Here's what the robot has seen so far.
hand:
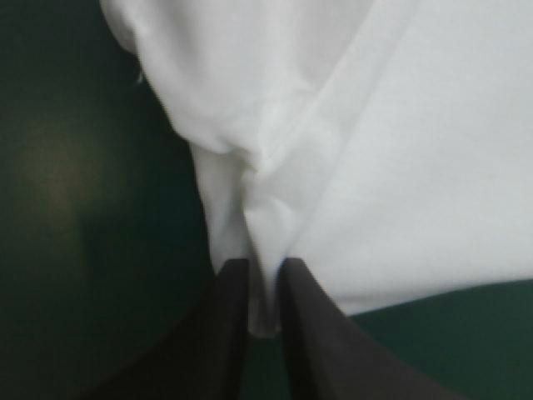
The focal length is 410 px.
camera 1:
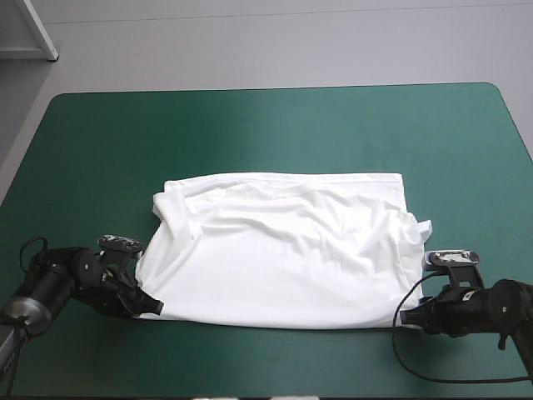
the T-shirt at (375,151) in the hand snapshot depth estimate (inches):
4.4
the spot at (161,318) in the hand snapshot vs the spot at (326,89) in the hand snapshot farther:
spot at (161,318) in the hand snapshot
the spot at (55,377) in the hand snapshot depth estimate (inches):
5.0
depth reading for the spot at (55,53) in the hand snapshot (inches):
4.2
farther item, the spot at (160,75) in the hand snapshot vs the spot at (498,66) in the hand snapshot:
spot at (498,66) in the hand snapshot
